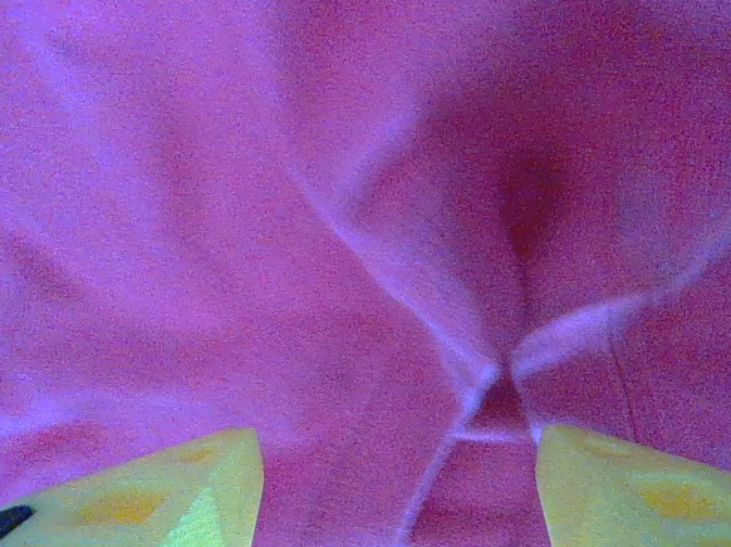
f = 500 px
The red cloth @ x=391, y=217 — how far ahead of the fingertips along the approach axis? Around 40 millimetres forward.
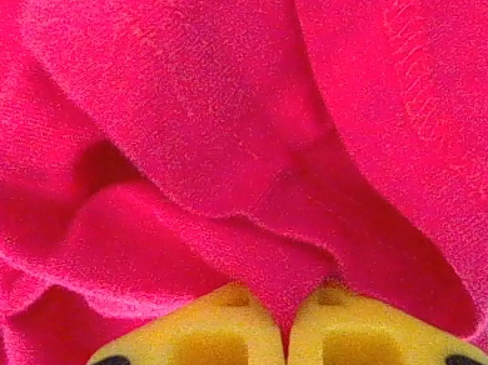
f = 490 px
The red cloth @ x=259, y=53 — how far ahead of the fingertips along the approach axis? Around 29 millimetres forward.
